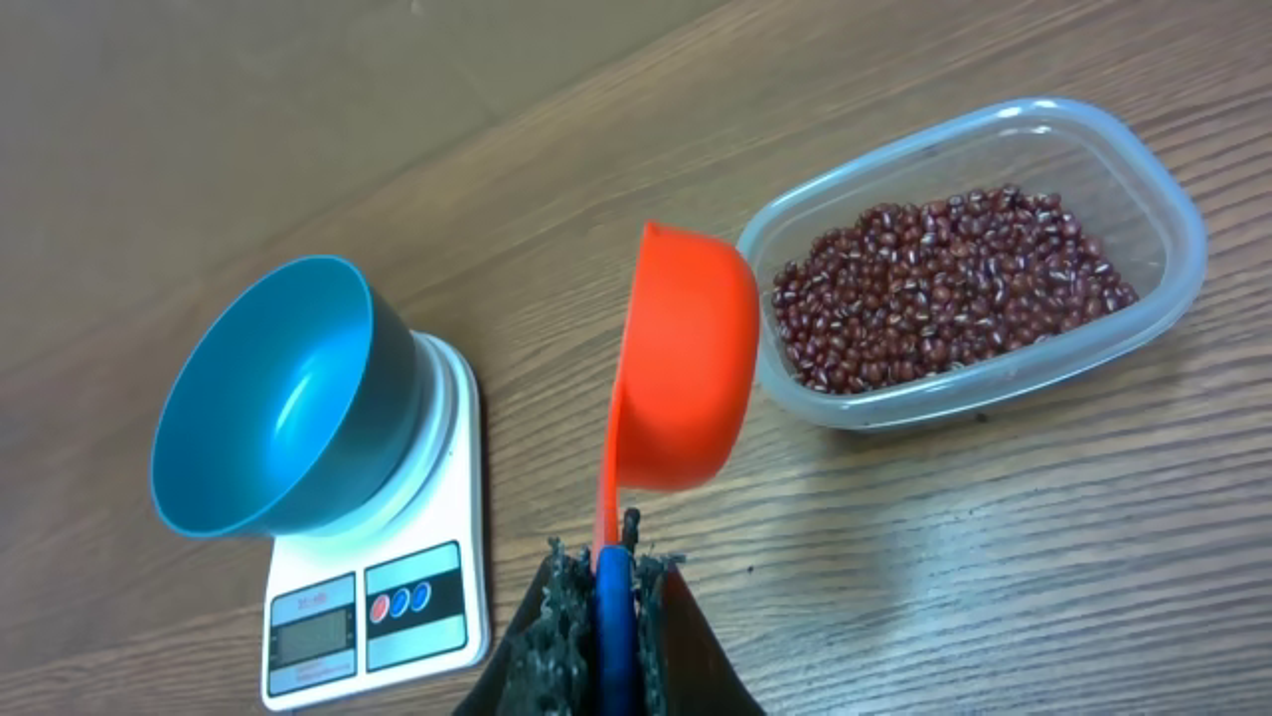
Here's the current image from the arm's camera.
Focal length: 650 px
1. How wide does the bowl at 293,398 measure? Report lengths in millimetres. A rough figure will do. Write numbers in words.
one hundred sixty millimetres
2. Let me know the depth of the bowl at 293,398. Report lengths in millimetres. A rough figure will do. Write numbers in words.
four hundred thirty-five millimetres
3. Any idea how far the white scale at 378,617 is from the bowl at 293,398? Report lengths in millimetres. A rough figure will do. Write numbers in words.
one hundred sixty-seven millimetres
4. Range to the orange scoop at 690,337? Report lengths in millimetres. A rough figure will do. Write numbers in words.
one hundred twenty-eight millimetres
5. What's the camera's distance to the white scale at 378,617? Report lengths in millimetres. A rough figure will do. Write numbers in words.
three hundred fifty-five millimetres
